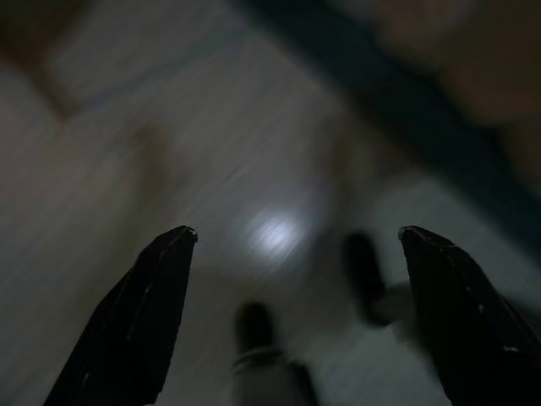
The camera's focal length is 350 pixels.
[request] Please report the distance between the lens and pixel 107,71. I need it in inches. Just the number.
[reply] 29.0
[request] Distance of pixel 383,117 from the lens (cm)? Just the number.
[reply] 73.0
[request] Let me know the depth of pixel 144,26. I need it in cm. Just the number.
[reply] 74.5
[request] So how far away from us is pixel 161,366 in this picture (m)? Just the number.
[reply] 0.080
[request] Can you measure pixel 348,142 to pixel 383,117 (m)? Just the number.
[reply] 0.089
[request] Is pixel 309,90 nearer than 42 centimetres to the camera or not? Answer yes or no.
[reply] No.
